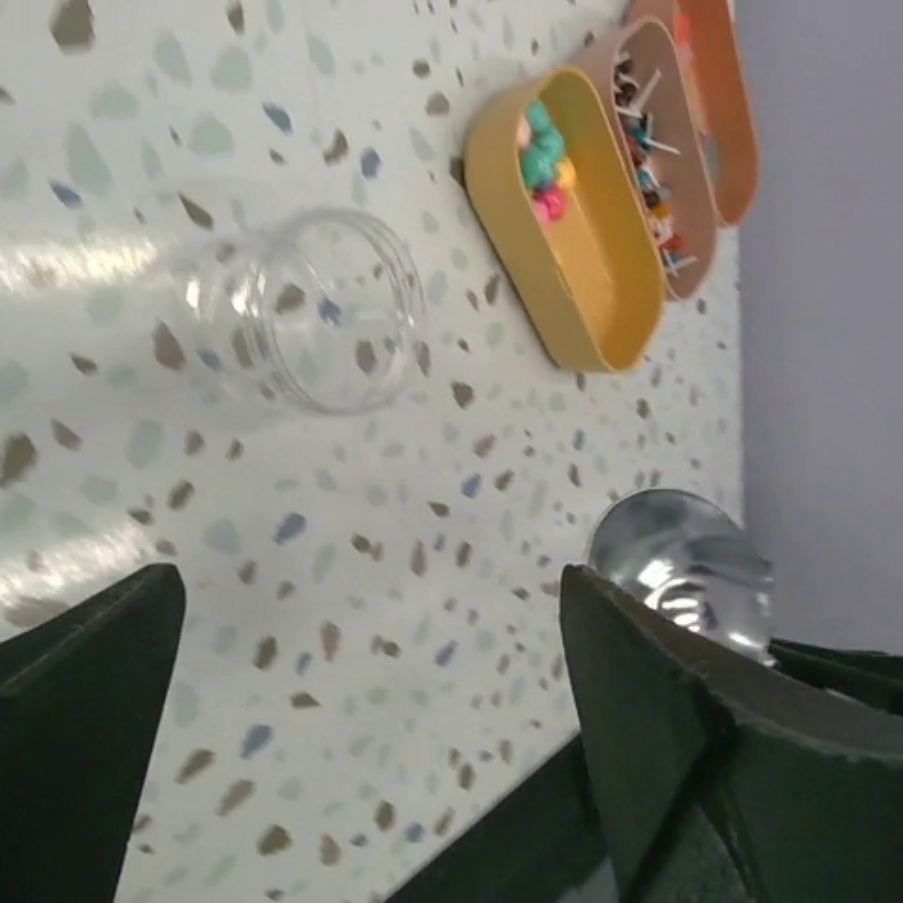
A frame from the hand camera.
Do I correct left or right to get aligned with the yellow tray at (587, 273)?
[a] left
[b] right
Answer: b
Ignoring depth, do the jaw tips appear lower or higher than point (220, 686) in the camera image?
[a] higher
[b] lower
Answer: a
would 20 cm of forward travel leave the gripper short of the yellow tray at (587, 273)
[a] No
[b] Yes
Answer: b
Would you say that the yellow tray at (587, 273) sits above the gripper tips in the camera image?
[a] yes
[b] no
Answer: a
